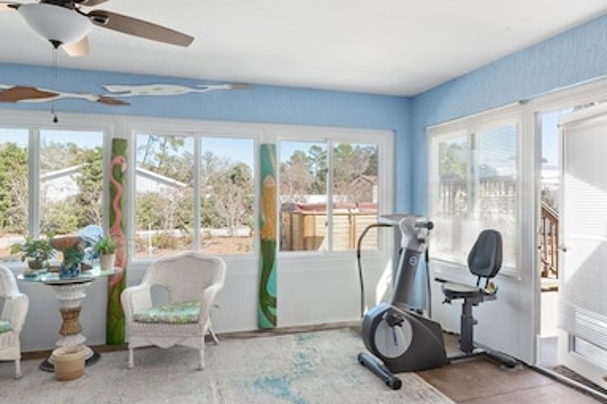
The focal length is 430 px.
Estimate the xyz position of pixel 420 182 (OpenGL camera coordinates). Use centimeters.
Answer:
(134, 22, -479)

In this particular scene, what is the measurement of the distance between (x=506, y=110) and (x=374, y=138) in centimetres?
157

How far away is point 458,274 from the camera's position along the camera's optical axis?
13.6 ft

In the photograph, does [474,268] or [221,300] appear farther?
[221,300]

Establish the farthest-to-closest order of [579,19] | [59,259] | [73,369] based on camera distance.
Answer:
[59,259], [73,369], [579,19]

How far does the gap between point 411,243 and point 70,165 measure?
3.18m

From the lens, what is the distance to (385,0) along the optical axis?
2.50 meters

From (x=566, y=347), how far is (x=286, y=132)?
3179 millimetres

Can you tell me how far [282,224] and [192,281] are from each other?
1109 millimetres

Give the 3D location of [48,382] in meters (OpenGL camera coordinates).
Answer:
(-1.84, -1.30, -3.22)

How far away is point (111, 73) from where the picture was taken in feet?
13.4

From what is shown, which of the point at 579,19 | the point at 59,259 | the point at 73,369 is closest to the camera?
the point at 579,19

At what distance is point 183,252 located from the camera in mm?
4304

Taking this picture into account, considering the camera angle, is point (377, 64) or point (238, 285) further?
point (238, 285)

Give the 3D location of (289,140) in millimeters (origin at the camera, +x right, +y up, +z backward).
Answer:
(-143, 673, -4586)

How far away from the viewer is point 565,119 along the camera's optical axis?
3160 mm

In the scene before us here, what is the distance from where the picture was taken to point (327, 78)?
4.20 m

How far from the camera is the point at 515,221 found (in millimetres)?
3494

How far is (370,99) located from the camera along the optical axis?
15.7 feet

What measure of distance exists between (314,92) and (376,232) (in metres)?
1.70

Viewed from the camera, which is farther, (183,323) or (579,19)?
(183,323)

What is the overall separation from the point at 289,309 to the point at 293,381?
139 cm

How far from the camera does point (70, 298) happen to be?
11.5 feet
